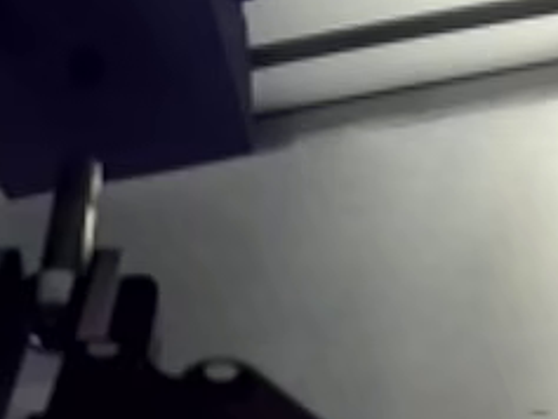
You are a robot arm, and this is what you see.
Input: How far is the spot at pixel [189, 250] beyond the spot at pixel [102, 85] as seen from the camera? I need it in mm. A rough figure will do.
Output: Roughly 125 mm.
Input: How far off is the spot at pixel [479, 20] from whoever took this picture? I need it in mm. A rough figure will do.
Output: Roughly 306 mm.
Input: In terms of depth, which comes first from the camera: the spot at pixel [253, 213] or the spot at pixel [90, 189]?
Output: The spot at pixel [90, 189].
